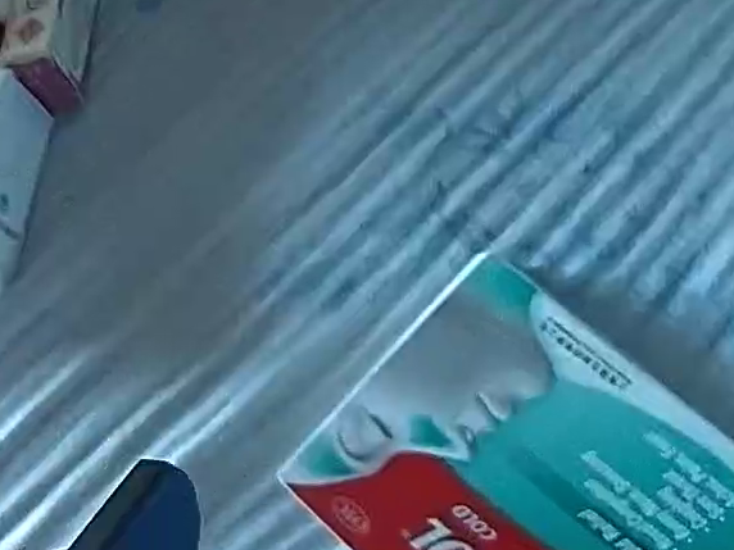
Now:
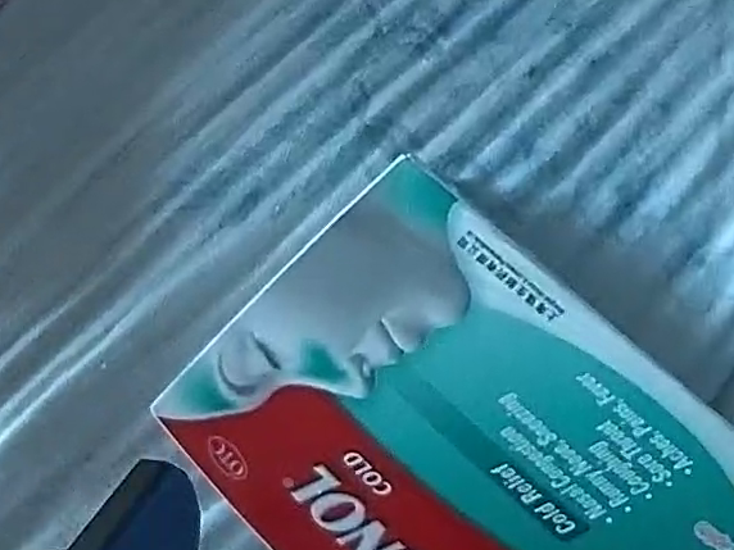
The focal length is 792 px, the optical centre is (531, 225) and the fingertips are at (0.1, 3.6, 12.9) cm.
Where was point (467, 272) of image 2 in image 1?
[549, 352]
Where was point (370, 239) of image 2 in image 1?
[463, 326]
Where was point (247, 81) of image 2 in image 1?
[333, 180]
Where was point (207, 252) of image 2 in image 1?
[309, 335]
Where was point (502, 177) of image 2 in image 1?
[566, 264]
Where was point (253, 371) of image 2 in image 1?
[370, 441]
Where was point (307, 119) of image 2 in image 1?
[392, 215]
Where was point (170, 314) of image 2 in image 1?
[276, 390]
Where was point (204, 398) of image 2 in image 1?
[327, 464]
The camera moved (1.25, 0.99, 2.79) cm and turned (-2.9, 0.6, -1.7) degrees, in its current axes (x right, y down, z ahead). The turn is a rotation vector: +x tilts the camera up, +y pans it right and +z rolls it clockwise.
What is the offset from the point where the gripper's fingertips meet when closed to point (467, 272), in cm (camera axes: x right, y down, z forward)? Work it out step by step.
In image 1: (549, 352)
Lens distortion: small
Without the rotation = (549, 352) rotated by (2.9, -0.6, 1.7) degrees = (537, 312)
Parallax in x = 537 − 467 = 70 px
Pixels from centre = 537 − 531 = 6 px
Depth = (focal length × move right − pixels from centre × move ahead) ÷ parallax = (792 × 1.25 − 6 × 2.79) ÷ 70 = (990 − 16.74) ÷ 70 = 973.26 ÷ 70 = 13.9 cm
Right of the camera = (x − centre x) × depth ÷ focal length = (467 − 531) × 13.9 ÷ 792 = -1.1 cm
Down from the camera = (y − centre y) × depth ÷ focal length = (272 − 225) × 13.9 ÷ 792 = 0.8 cm
Offset = (right, down, depth) − fingertips = (-1.1, 0.8, 13.9) − (0.1, 3.6, 12.9) = (-1.2, -2.8, 1.0) cm
Is that point where the fingertips would close? no
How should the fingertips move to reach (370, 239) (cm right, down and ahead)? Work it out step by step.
In image 1: (463, 326)
Lens distortion: small
Without the rotation = (463, 326) rotated by (2.9, -0.6, 1.7) degrees = (453, 283)
Parallax in x = 453 − 370 = 83 px
Pixels from centre = 453 − 531 = -78 px
Depth = (focal length × move right − pixels from centre × move ahead) ÷ parallax = (792 × 1.25 − (-78) × 2.79) ÷ 83 = (990 − (-217.62)) ÷ 83 = 1207.62 ÷ 83 = 14.5 cm
Right of the camera = (x − centre x) × depth ÷ focal length = (370 − 531) × 14.5 ÷ 792 = -2.9 cm
Down from the camera = (y − centre y) × depth ÷ focal length = (239 − 225) × 14.5 ÷ 792 = 0.3 cm
Offset = (right, down, depth) − fingertips = (-2.9, 0.3, 14.5) − (0.1, 3.6, 12.9) = (-3.0, -3.3, 1.6) cm
Is that point where the fingertips would close? no
